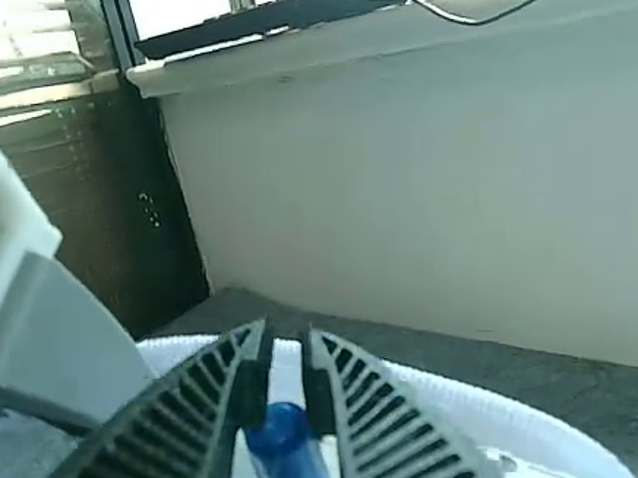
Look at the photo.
the pale wall near column 502, row 202 camera depth - 49.3 cm
farther of the spot at column 436, row 180 and the spot at column 109, row 177 - the spot at column 109, row 177
range to the spot at column 370, row 79 - 52.9 cm
depth reading for the spot at column 325, row 391 - 11.3 cm
the spot at column 199, row 107 camera depth - 69.4 cm
